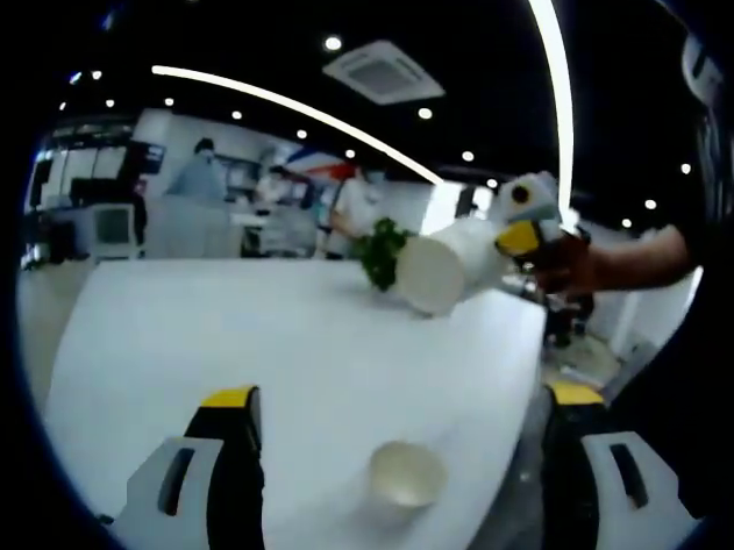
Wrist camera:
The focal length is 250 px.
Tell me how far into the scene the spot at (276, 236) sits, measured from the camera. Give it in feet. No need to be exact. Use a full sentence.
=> The photo places the spot at (276, 236) at a depth of 9 ft.
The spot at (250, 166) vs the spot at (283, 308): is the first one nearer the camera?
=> no
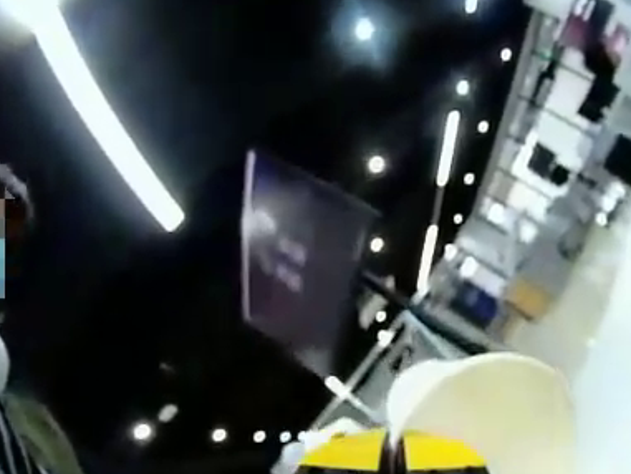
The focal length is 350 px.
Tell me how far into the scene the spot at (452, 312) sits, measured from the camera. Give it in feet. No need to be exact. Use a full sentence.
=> The photo places the spot at (452, 312) at a depth of 19 ft.
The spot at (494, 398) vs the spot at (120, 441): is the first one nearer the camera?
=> yes
